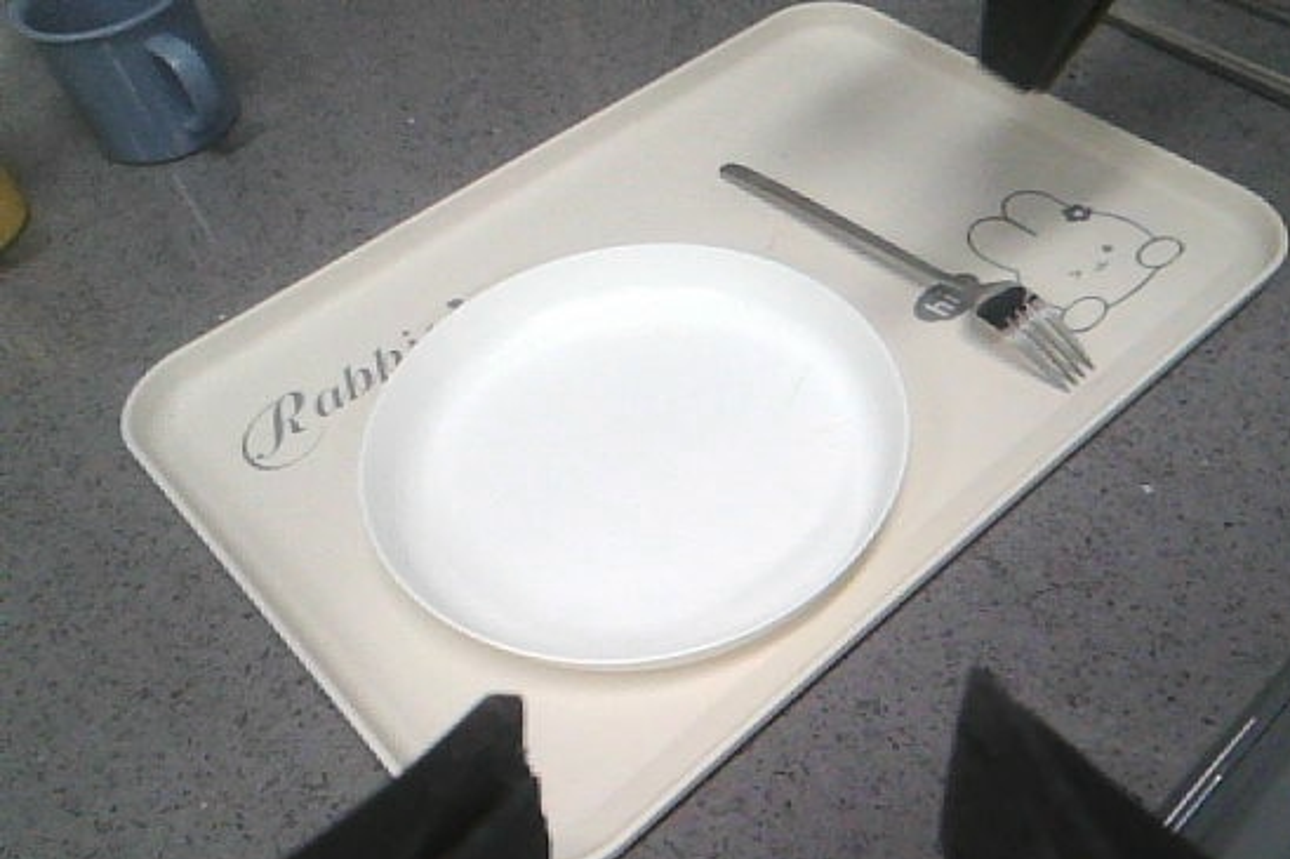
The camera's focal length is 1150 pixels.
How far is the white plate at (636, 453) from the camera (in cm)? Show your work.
Physical span ~ 18.2 cm
Edges: (361, 456), (905, 456)
Span in the image = 905 - 361 = 544 px
Depth = focal length * physical span / span in the image = 1150 * 18.2 / 544 = 38.5 cm
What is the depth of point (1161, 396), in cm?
40.3
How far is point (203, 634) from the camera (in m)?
0.372
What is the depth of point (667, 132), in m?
0.517
